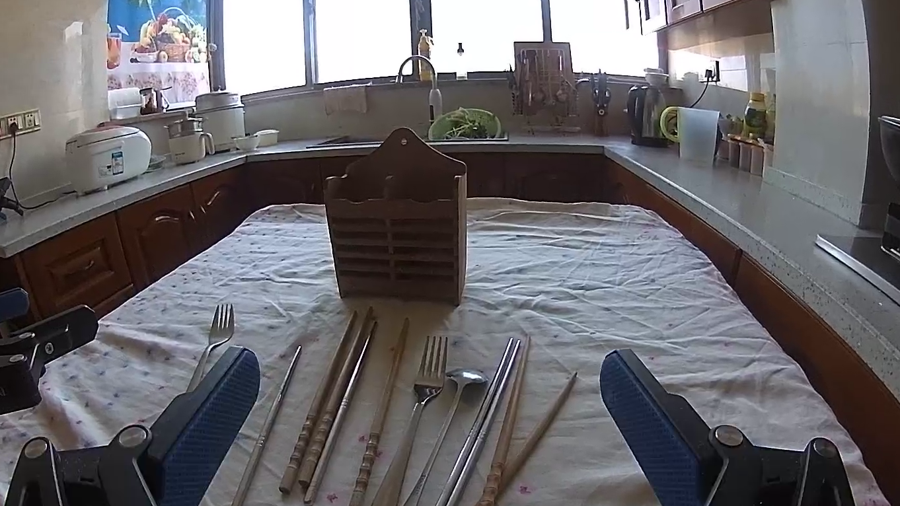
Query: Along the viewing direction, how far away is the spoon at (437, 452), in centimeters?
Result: 24.0 cm
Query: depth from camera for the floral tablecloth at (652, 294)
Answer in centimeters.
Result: 41.9 cm
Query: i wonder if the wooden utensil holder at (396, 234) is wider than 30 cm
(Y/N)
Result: N
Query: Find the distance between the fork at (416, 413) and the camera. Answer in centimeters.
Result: 28.1 cm
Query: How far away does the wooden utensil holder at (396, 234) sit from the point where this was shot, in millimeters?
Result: 430 mm
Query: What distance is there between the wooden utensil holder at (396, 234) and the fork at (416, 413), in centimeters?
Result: 20.0 cm
